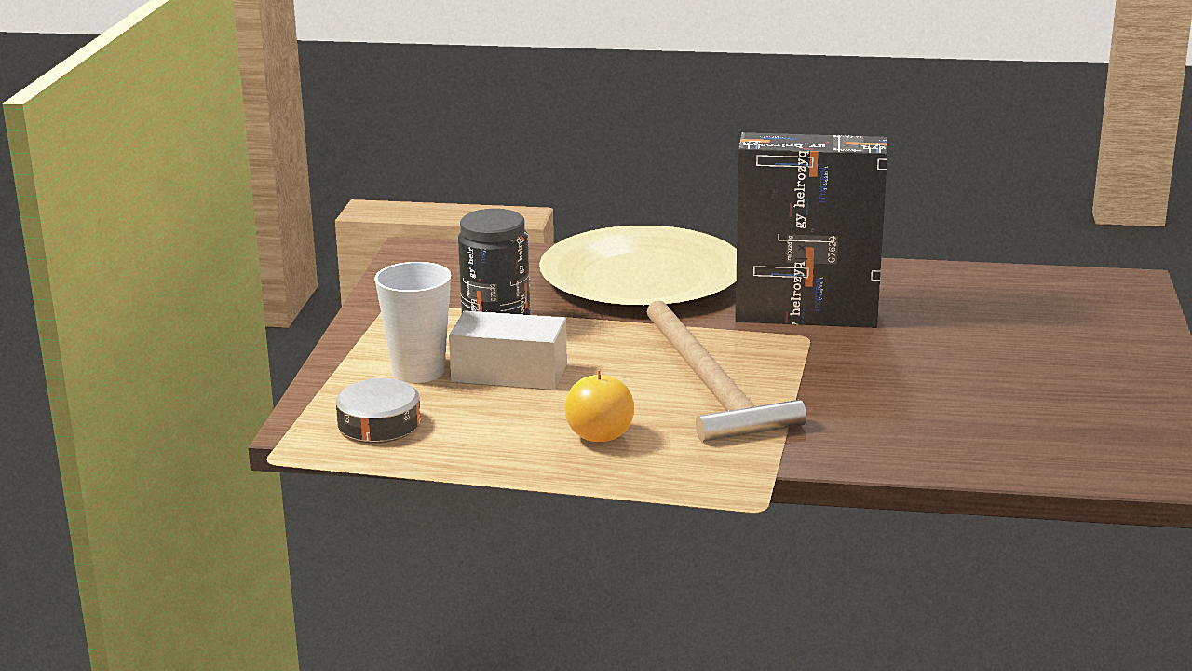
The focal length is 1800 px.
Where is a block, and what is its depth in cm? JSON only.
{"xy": [508, 349], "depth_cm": 191.1}
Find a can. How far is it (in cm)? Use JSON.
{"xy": [378, 410], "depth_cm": 180.9}
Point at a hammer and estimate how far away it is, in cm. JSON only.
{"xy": [723, 388], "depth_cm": 187.1}
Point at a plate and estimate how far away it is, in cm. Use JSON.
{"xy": [641, 265], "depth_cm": 222.3}
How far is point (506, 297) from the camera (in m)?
2.011
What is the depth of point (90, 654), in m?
1.948
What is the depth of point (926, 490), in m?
1.730
